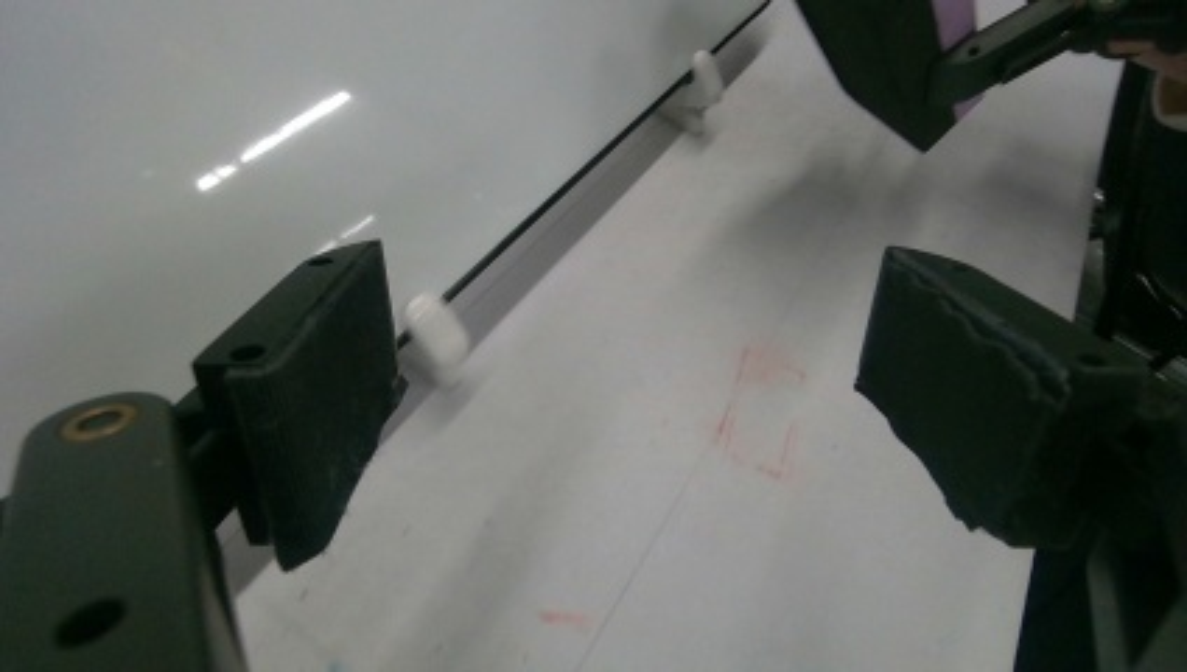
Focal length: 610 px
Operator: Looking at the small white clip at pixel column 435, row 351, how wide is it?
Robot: About 1.6 centimetres
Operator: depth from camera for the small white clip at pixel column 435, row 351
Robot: About 16.8 centimetres
